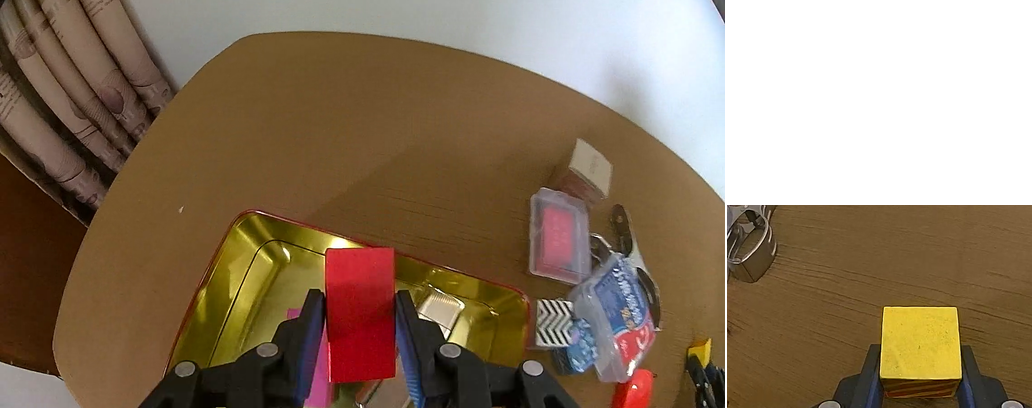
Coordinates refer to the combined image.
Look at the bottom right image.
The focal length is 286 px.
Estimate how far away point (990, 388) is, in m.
0.086
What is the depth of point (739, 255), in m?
0.190
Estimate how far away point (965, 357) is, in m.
0.102
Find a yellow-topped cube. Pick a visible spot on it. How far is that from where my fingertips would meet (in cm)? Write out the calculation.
Where the fingertips would meet: pixel (922, 357), depth: about 12.9 cm
Yellow-topped cube: pixel (920, 344), depth: about 10.0 cm
Ahead = object depth - fingertip depth = 10.0 - 12.9 = -2.9 cm
Right of the fingertips: about -0.1 cm
Down from the fingertips: about -1.3 cm
Total distance = sqrt(ahead^2 + right^2 + down^2) = sqrt((-2.9)^2 + (-0.1)^2 + (-1.3)^2) = 3.2 cm
